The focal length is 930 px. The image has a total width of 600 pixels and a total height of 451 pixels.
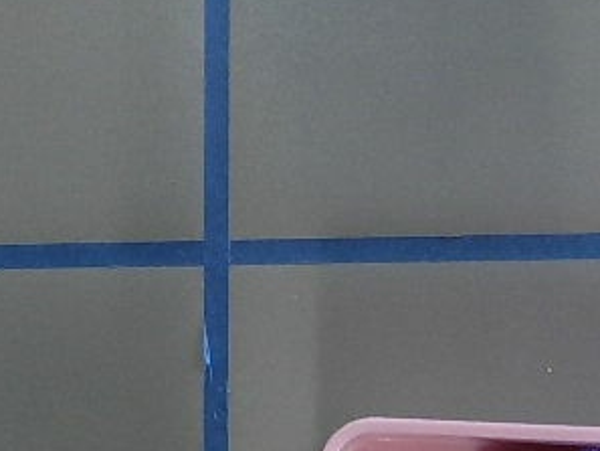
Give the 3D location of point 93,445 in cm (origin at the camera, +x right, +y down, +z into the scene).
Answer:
(-8.2, 8.7, 36.0)

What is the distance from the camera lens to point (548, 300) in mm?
367

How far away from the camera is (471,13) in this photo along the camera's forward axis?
1.262 feet

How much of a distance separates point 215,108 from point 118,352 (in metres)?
0.106

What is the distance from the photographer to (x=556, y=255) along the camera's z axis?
0.370m

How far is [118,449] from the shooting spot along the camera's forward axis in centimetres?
36.0

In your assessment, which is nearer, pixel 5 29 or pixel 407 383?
pixel 407 383

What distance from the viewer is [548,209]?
0.372m

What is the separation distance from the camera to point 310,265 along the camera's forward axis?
37.0 centimetres

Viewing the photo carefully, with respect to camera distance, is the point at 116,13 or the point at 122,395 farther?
the point at 116,13

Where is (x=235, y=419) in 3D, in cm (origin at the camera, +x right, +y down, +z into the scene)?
(-2.5, 7.6, 36.1)

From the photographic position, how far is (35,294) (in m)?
0.370

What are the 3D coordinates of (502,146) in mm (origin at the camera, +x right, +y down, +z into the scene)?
(78, -30, 376)

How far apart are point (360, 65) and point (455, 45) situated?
38mm

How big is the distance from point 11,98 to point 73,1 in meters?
0.047

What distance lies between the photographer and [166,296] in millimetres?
369

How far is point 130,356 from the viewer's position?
0.366m

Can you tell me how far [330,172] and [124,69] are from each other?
0.094 meters

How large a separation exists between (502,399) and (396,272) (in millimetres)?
63

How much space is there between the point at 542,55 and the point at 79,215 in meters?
0.192
